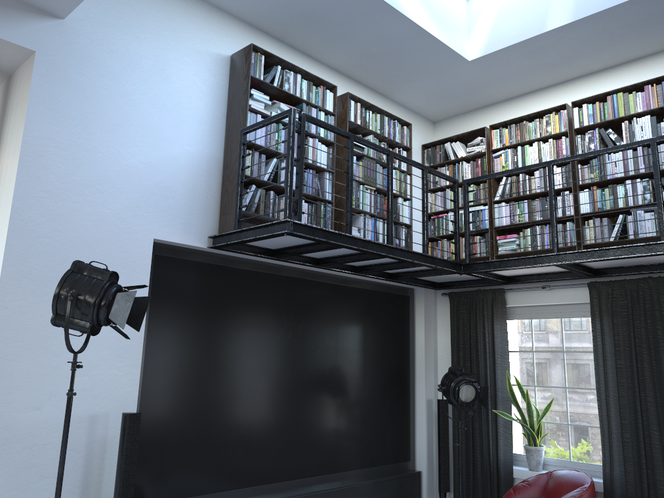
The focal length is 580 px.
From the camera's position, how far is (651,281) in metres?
5.14

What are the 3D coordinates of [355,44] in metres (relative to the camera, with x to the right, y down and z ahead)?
(0.23, -1.95, 5.46)

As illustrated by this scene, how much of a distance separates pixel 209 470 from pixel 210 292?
1364 mm

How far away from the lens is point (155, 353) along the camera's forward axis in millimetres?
4314

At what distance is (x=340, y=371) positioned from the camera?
5.68 m

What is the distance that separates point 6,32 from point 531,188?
4.74 m

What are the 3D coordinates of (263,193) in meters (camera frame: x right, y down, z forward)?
(-0.56, -0.46, 4.74)

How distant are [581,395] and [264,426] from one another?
3.05 metres

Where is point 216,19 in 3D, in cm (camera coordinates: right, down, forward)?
(-99, -197, 491)

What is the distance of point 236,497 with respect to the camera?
15.4ft

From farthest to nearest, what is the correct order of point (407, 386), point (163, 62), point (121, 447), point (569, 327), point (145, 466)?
point (407, 386), point (569, 327), point (163, 62), point (145, 466), point (121, 447)

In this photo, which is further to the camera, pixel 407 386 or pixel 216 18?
pixel 407 386

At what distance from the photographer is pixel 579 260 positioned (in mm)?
4789

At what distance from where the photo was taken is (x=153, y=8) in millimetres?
4475

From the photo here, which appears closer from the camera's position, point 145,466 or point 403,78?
point 145,466

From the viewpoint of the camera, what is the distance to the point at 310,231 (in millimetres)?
4151

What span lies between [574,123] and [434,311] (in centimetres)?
253

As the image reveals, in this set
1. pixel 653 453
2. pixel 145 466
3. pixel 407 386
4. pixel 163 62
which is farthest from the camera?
pixel 407 386

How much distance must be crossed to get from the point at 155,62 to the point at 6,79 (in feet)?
3.49

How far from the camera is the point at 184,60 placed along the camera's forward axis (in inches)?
182

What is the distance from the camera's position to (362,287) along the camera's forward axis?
6053mm

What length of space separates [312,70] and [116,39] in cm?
206
